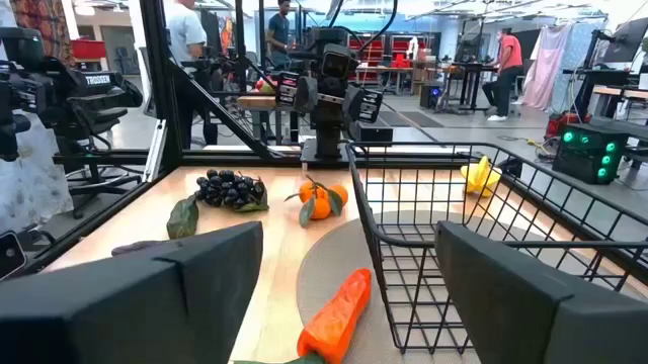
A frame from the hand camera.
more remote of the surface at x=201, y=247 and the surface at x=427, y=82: The surface at x=427, y=82.
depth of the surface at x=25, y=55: 64.8 centimeters.
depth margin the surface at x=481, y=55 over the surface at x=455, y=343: 398.9 centimeters.
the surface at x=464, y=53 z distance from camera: 430.5 centimeters.
